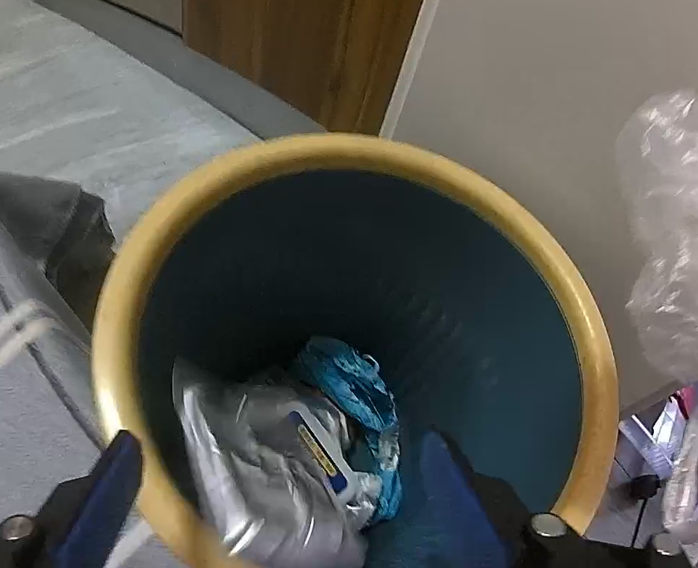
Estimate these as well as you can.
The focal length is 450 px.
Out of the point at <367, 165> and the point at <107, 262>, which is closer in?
The point at <367, 165>
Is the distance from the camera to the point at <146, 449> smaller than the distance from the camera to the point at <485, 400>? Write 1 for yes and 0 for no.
1
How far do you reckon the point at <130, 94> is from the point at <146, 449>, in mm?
Approximately 708 mm
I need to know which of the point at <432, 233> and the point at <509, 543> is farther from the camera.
The point at <432, 233>
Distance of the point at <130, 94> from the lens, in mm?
Approximately 650 mm
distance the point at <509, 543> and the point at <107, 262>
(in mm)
Approximately 491 mm
